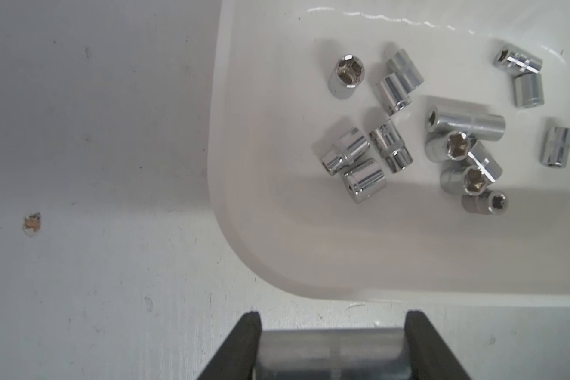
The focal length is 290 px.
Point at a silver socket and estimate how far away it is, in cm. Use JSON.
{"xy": [350, 146], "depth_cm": 18.2}
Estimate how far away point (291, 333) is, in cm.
8.2
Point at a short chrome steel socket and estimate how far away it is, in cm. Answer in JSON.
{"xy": [385, 136], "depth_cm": 18.5}
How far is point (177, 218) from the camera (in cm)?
17.4
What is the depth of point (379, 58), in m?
0.197
